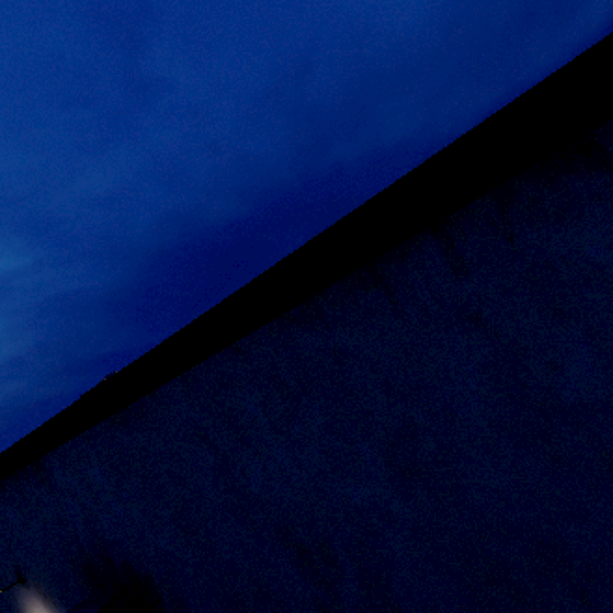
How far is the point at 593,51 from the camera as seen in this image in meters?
2.06

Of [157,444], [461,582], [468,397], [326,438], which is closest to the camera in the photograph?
[468,397]

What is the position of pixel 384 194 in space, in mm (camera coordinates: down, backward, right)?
(-538, -2825, 386)

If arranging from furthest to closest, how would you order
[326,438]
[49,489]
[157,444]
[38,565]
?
[38,565] > [49,489] > [157,444] > [326,438]

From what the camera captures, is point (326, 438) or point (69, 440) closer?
point (326, 438)

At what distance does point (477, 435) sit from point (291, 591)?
222 cm

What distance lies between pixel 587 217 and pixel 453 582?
222 cm

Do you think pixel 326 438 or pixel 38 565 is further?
pixel 38 565

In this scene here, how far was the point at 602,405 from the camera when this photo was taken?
251cm

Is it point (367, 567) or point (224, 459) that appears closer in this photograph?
point (367, 567)

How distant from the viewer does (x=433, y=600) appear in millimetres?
3528

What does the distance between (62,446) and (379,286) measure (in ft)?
14.2

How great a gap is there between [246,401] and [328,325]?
1009 mm

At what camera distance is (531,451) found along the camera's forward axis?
281cm

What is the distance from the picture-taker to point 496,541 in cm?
310

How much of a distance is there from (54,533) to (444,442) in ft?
17.7

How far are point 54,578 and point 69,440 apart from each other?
2.34 metres

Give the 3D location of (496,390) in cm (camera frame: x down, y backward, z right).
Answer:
(41, -284, 93)

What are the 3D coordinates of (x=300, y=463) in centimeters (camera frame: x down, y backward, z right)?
(101, -393, -2)

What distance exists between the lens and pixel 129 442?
17.3ft

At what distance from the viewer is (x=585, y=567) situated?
280cm

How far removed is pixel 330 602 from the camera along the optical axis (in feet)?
13.6

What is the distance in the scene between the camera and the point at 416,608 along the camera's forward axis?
11.9 ft
